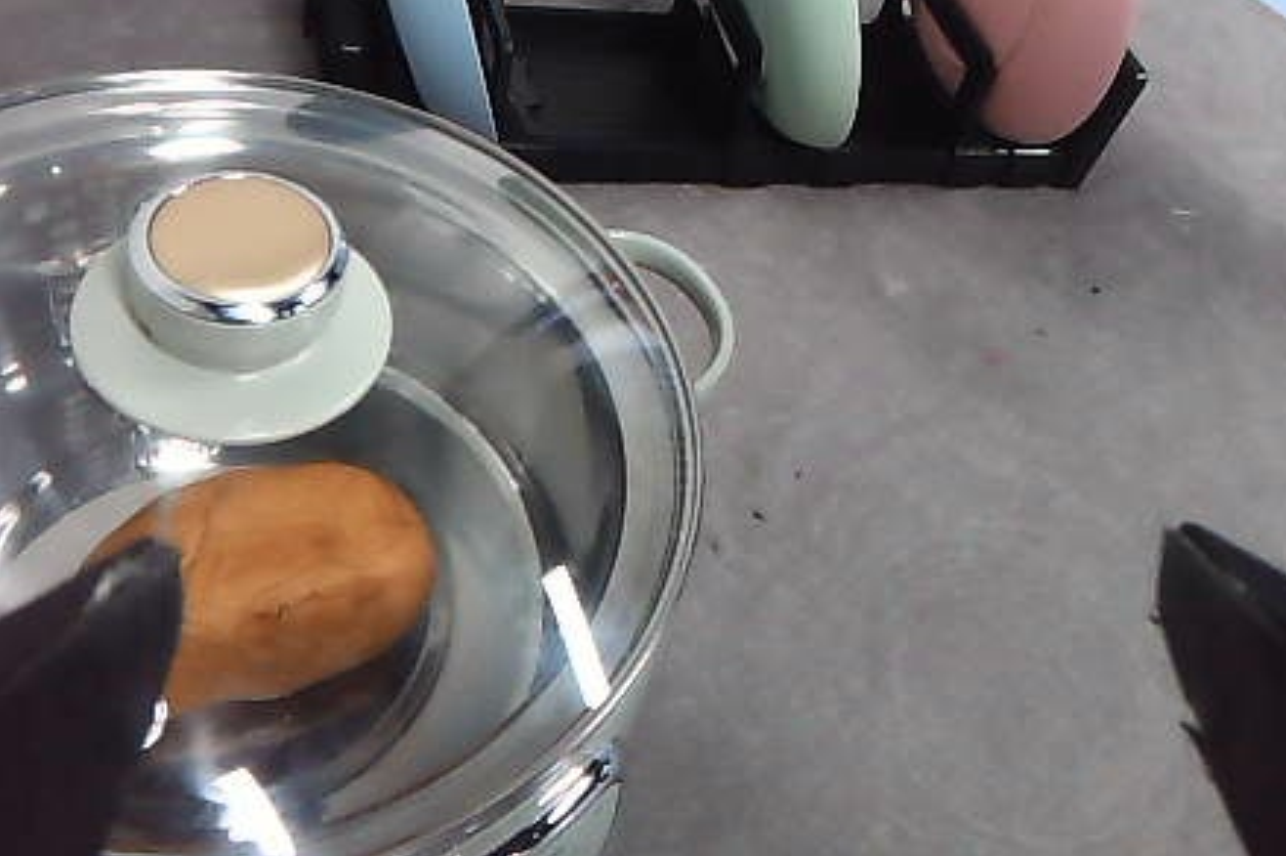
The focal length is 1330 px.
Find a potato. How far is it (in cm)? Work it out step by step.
Location: (309, 558)
Edge pixels: (229, 474), (320, 677)
Size in pixels = √((320 − 229)² + (677 − 474)²) = 222 px
Actual size ≈ 6.0 cm
Distance from the camera = focal length × actual size / size in pixels = 1330 × 6.0 / 222 = 35.9 cm
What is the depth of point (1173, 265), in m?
0.713
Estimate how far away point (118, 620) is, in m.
0.095
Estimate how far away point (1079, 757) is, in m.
0.487
